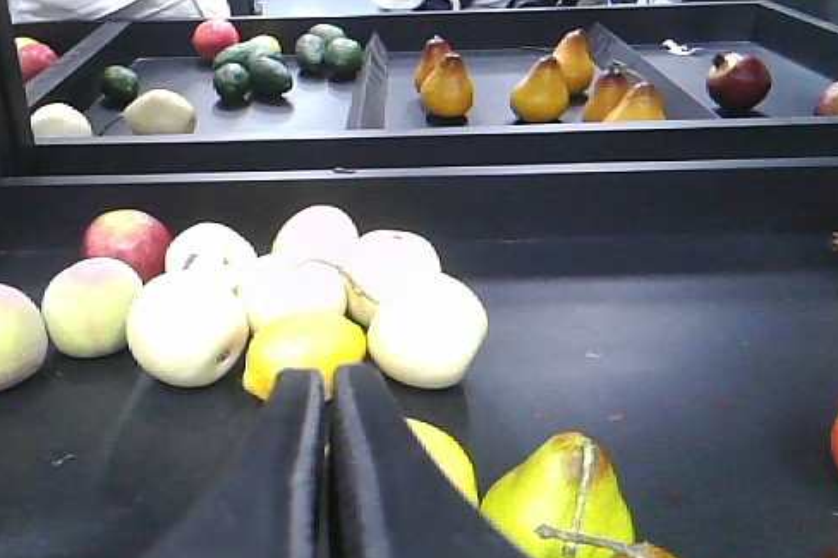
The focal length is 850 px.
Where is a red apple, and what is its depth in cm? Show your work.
Position in the image: (215, 33)
Edge pixels: (194, 48), (231, 24)
Apparent size = √((231 − 194)² + (48 − 24)²) = 44 px
Real size ≈ 7.9 cm
Distance from the camera = focal length × real size ÷ apparent size = 850 × 7.9 ÷ 44 = 152.6 cm
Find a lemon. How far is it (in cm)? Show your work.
Position in the image: (315, 339)
Edge pixels: (245, 356), (364, 353)
Apparent size = √((364 − 245)² + (356 − 353)²) = 119 px
Real size ≈ 8.2 cm
Distance from the camera = focal length × real size ÷ apparent size = 850 × 8.2 ÷ 119 = 58.6 cm
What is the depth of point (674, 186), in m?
0.81
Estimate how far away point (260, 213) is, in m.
0.83
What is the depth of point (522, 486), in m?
0.42
